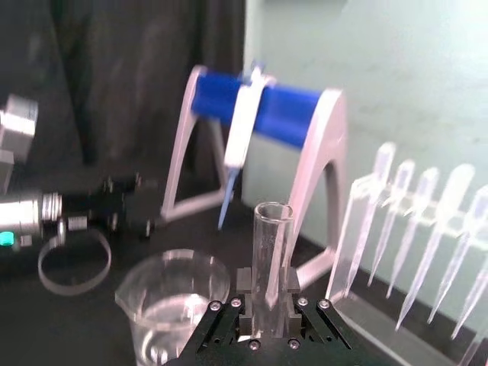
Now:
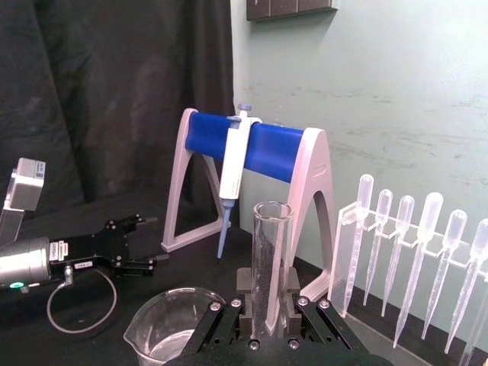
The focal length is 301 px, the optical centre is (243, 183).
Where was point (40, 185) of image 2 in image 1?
[32, 133]
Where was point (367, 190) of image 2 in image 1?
[386, 161]
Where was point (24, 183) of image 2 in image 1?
[14, 129]
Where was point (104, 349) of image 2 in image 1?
[96, 311]
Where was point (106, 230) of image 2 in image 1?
[103, 189]
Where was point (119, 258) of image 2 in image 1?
[115, 219]
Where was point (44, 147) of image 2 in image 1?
[43, 104]
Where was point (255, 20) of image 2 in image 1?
out of view
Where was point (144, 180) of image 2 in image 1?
[146, 147]
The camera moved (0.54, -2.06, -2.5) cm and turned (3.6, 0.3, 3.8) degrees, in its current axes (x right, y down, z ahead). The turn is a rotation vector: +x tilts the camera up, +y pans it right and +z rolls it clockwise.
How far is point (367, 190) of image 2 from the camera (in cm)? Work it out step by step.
Same point in image 1: (386, 161)
Lens distortion: small
Corrected for the turn = (386, 161) rotated by (-3.6, -0.3, -3.8) degrees = (382, 171)
Shift in y = 171 - 190 = -19 px
Pixels from centre = 171 - 183 = -12 px
Depth = (focal length * move down - pixels from centre * move ahead) / shift = (301 * (-2.06) - (-12) * (-2.5)) / (-19) = (-620.06 - 30) / (-19) = -650.06 / (-19) = 34.2 cm
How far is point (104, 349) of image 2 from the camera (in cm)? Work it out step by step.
Same point in image 1: (96, 311)
Lens distortion: small
Corrected for the turn = (96, 311) rotated by (-3.6, -0.3, -3.8) degrees = (99, 344)
Shift in x = 99 - 104 = -5 px, too small to triangulate
Depth: about 39.7 cm
